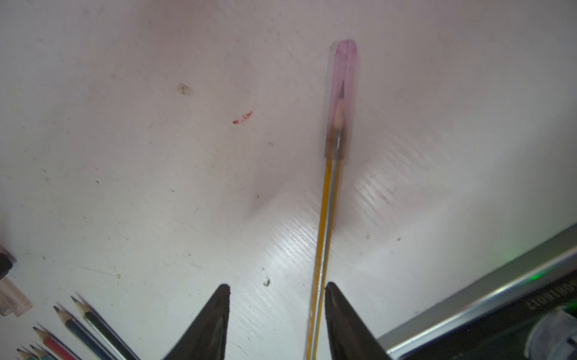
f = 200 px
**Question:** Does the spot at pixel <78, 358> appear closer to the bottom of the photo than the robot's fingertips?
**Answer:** yes

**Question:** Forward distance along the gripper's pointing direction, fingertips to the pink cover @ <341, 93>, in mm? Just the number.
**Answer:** 45

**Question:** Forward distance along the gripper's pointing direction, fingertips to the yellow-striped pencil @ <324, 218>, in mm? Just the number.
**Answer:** 35

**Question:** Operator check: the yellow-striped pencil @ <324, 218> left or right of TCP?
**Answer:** right

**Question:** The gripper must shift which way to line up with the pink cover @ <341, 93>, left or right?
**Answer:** right

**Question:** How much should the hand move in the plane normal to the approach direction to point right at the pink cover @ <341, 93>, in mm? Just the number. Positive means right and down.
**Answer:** [30, -79]

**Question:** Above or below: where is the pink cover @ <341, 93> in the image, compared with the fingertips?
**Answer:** above

